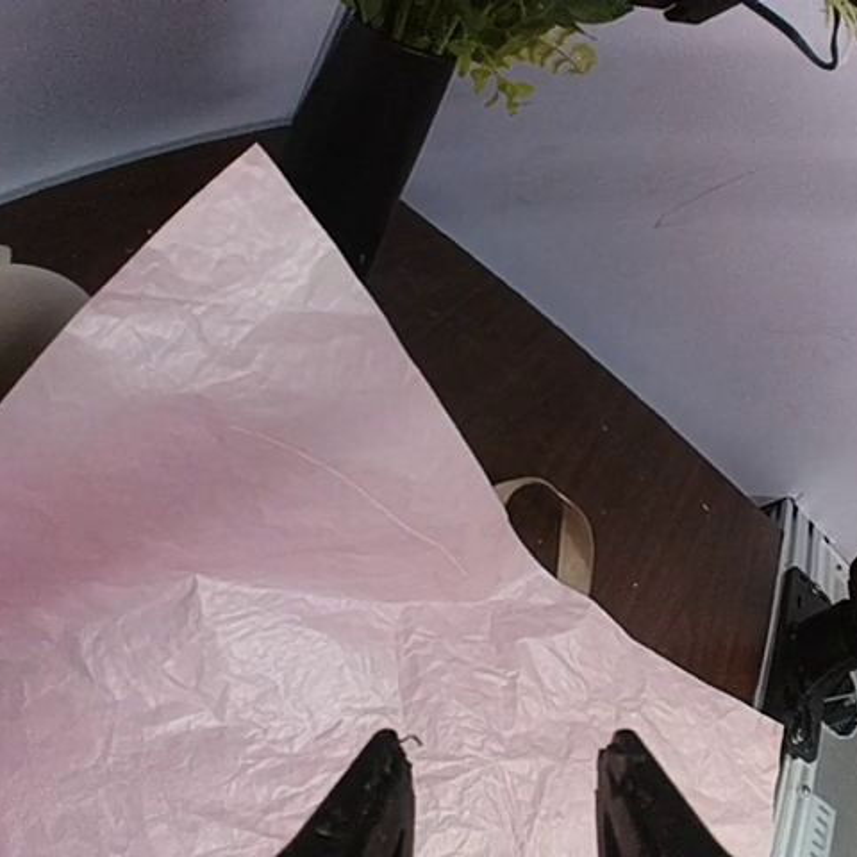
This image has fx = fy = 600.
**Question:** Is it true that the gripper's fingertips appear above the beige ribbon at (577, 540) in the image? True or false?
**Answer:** false

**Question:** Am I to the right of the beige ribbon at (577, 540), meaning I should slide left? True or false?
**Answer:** false

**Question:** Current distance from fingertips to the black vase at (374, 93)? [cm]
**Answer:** ~32.3 centimeters

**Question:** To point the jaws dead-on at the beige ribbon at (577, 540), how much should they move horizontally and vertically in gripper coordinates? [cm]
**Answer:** right 5.2 centimeters, down 14.8 centimeters

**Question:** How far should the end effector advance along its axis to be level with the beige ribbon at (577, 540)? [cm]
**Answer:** ~29.5 centimeters

